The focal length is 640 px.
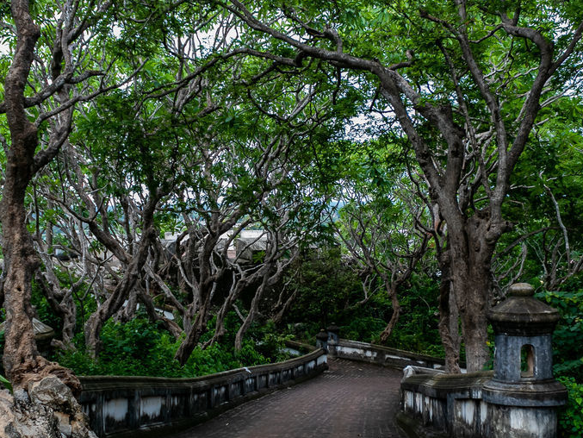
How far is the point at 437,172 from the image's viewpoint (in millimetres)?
10373

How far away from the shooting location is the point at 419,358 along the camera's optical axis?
2626cm

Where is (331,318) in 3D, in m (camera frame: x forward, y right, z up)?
(33.24, 2.12, -5.23)

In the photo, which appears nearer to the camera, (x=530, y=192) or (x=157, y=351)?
(x=157, y=351)

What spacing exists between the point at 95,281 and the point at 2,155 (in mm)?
4186

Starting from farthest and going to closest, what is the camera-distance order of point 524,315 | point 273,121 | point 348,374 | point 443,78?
1. point 348,374
2. point 273,121
3. point 443,78
4. point 524,315

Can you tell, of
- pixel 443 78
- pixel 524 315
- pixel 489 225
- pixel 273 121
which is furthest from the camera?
pixel 273 121

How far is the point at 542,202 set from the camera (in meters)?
18.4

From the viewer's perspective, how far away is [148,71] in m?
14.1

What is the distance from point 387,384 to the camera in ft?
73.8

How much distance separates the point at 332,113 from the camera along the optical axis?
13.3m

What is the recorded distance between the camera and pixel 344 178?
20.9 metres

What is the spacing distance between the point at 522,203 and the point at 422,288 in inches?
562

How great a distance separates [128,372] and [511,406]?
7.20 metres

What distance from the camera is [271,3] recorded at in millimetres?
10970

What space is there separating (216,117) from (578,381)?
31.3ft

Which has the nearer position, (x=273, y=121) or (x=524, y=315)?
(x=524, y=315)

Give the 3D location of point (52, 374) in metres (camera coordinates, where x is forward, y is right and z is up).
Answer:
(6.52, -2.46, -1.61)

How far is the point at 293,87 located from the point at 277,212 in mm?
4033

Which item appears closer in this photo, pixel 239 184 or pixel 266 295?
pixel 239 184

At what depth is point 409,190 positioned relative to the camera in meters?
22.4

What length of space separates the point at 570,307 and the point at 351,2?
6446 millimetres

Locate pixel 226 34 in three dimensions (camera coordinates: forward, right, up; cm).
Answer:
(1391, -139, 391)
